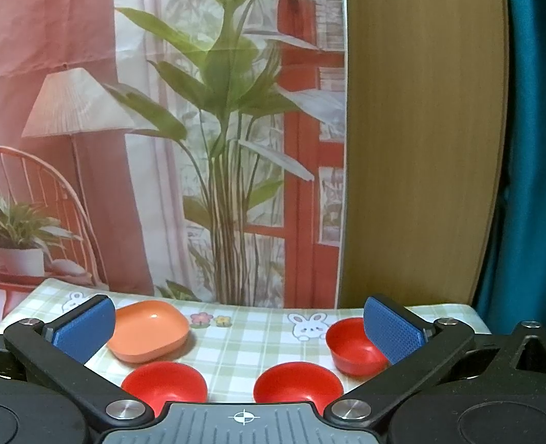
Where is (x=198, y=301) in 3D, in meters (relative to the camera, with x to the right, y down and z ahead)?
(-0.160, 0.173, 0.817)

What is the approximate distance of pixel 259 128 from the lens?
2.106 feet

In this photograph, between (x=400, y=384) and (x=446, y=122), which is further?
(x=446, y=122)

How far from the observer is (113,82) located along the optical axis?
1.967 ft

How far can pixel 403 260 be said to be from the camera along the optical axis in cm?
76.1

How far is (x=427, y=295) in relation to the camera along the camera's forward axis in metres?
0.774

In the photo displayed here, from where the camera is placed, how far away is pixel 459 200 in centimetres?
69.2

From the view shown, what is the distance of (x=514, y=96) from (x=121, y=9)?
0.722m

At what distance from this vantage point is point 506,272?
0.654 meters

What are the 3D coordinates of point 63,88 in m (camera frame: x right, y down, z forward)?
(-0.376, -0.242, 0.598)

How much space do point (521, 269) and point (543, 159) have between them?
0.209 metres

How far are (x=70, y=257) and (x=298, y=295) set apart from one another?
0.510 metres

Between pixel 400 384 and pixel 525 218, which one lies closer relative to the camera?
pixel 400 384

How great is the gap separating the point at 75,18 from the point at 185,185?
37.3 centimetres

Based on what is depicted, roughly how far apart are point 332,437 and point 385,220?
2.352 feet

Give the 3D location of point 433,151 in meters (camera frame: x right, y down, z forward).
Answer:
(0.301, -0.128, 0.669)

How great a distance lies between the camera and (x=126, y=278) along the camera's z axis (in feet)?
2.646

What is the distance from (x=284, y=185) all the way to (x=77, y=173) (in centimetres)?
39.9

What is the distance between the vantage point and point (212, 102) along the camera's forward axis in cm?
62.2

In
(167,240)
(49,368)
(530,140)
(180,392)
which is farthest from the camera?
(167,240)

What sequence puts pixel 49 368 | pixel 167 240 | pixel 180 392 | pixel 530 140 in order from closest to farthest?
pixel 49 368 < pixel 180 392 < pixel 530 140 < pixel 167 240

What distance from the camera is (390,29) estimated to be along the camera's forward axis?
0.597 meters
